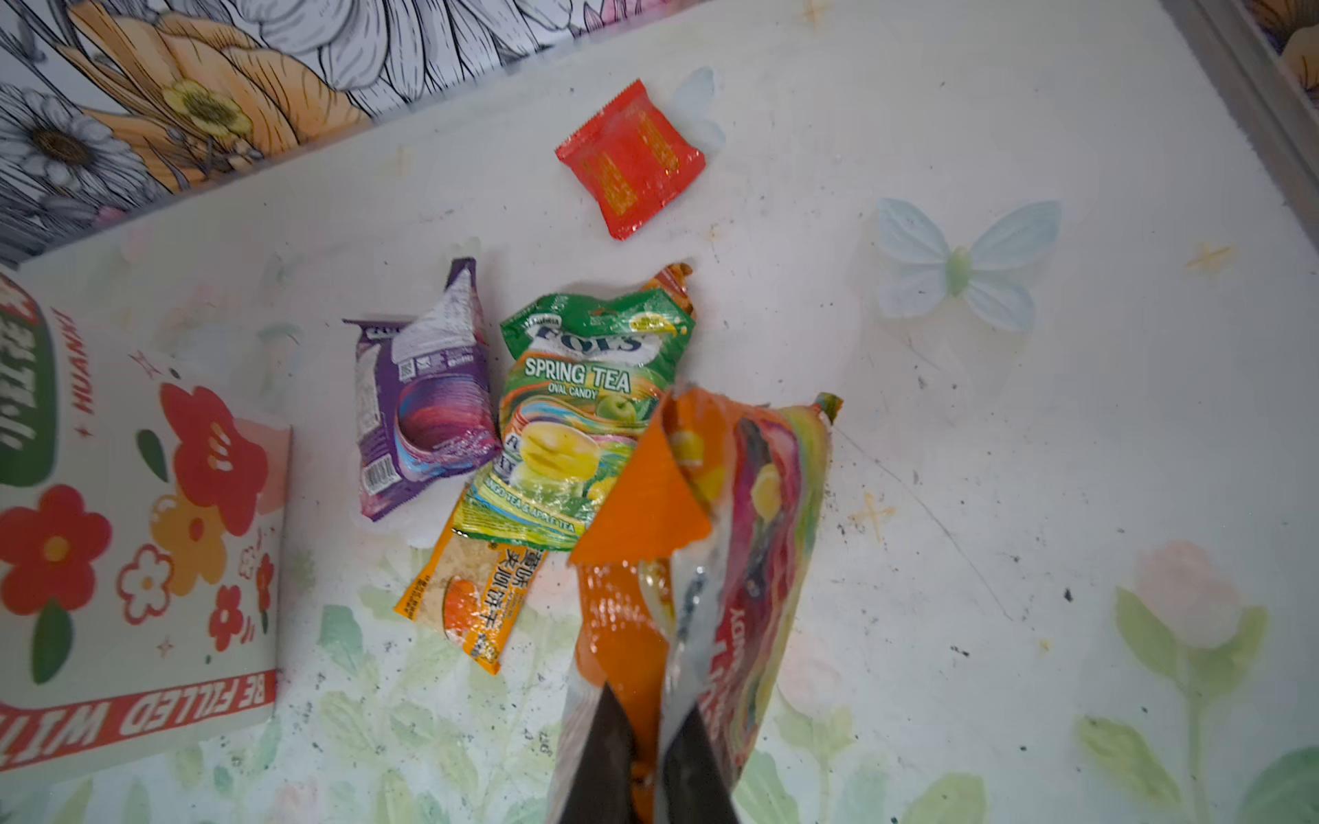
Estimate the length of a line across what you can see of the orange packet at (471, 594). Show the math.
Real span ≈ 6.9 cm
Edges: (418, 573), (518, 613)
Apparent span = √((518 − 418)² + (613 − 573)²) = 108 px
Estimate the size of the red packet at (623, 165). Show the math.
Real span ≈ 7.4 cm
Edges: (592, 193), (671, 125)
Apparent span = √((671 − 592)² + (193 − 125)²) = 104 px
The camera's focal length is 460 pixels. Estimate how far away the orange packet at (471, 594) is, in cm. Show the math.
Depth = focal length × real span ÷ apparent span = 460 × 6.9 ÷ 108 = 29.4 cm
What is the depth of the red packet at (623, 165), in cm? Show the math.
Depth = focal length × real span ÷ apparent span = 460 × 7.4 ÷ 104 = 32.7 cm
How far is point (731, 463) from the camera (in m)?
0.086
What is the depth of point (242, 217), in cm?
47.2
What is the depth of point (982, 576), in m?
0.246
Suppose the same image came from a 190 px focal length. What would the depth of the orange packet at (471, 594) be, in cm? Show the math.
Depth = focal length × real span ÷ apparent span = 190 × 6.9 ÷ 108 = 12.1 cm
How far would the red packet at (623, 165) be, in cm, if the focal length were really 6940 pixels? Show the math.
Depth = focal length × real span ÷ apparent span = 6940 × 7.4 ÷ 104 = 493.8 cm
